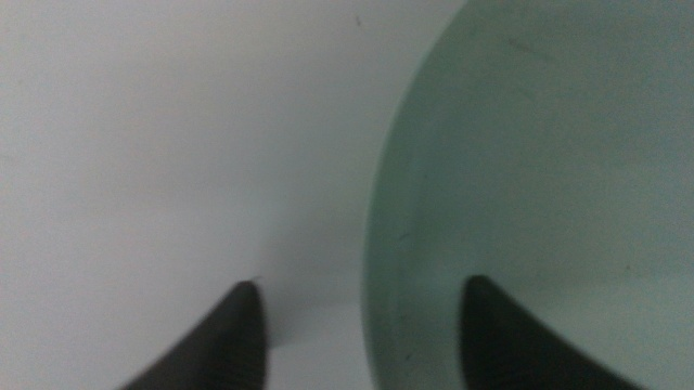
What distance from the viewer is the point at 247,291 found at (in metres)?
0.11

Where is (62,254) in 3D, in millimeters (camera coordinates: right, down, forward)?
(-76, 16, 133)

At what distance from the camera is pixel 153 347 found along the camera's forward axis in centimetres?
13.3

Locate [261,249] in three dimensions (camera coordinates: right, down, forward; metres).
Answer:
(-0.024, 0.015, 0.138)

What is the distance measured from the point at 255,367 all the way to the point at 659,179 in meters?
0.12

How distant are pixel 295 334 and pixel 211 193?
0.05 metres

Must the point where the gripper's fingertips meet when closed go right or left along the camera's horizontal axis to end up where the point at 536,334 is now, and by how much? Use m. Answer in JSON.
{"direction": "right", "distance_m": 0.030}

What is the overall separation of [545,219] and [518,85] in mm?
38

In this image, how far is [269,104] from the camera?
141 mm

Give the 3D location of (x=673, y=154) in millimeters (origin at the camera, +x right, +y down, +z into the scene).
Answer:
(94, -12, 141)

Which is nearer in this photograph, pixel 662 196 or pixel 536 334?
pixel 536 334

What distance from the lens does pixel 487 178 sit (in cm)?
13.7

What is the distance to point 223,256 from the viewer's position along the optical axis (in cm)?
13.7

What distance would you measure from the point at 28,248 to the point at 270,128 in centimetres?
7.2

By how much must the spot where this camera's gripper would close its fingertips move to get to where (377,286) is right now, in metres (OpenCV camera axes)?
(0.005, -0.006, 0.016)

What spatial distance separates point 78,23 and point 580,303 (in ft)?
0.53

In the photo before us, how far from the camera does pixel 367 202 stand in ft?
0.46

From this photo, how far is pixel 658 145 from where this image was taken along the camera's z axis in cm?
14.1

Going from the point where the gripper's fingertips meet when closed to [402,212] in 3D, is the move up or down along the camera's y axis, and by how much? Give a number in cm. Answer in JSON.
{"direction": "up", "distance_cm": 2.6}

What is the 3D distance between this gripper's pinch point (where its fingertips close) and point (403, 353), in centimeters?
2.6

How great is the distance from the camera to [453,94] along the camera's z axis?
0.449 ft

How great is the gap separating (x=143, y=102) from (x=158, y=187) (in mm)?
24

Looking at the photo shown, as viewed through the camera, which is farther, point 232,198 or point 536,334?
point 232,198

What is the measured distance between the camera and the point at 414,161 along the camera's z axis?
0.448 ft
